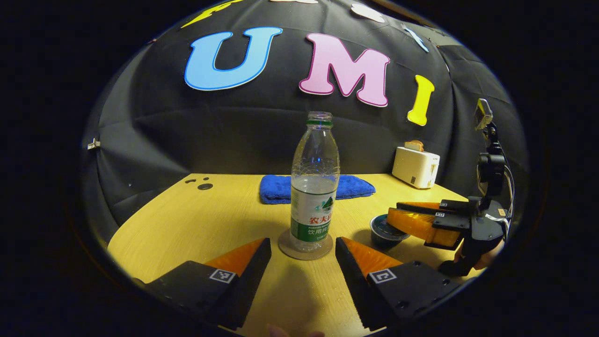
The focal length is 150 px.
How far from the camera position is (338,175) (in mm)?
176

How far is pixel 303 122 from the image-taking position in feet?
1.494

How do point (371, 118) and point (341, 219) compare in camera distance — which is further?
point (371, 118)

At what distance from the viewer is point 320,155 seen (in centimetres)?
16.1

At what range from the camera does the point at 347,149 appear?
536 millimetres

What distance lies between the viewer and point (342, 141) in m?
0.516

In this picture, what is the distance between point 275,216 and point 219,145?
326 millimetres

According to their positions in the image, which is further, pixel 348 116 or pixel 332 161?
pixel 348 116

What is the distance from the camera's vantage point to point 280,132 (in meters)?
0.460

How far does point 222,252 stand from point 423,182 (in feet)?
2.246

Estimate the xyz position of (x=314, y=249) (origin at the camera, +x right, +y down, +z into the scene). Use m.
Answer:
(0.019, 0.141, 0.212)

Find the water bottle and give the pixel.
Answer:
(314, 187)

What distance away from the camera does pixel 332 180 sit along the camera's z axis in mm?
171

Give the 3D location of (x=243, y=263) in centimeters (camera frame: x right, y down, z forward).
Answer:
(-4.6, 8.0, 8.9)

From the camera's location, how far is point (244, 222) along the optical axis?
0.281m

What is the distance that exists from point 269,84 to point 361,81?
31.3cm

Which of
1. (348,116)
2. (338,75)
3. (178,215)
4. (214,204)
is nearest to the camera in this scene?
(178,215)

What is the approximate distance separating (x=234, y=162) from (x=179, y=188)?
0.226 m
